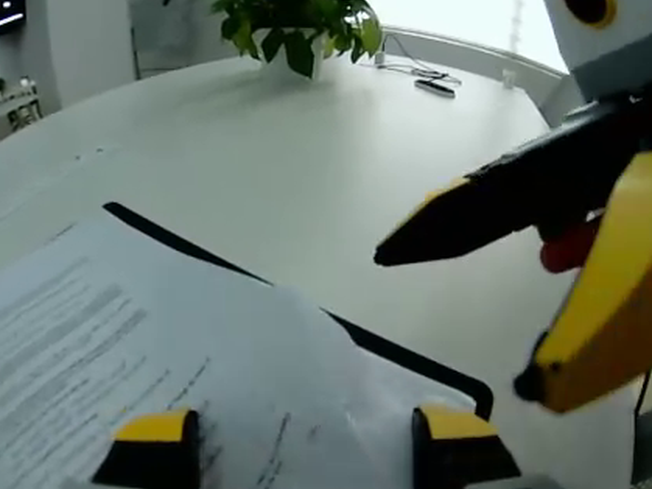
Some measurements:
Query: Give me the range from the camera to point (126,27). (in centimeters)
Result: Approximately 192.2 cm.
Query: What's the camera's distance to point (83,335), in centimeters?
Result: 13.3 cm from the camera.
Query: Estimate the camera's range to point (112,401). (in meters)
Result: Approximately 0.109 m.
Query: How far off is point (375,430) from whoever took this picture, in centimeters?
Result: That's 11.0 cm.
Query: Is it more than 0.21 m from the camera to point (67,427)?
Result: No.
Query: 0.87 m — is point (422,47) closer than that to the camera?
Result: No.
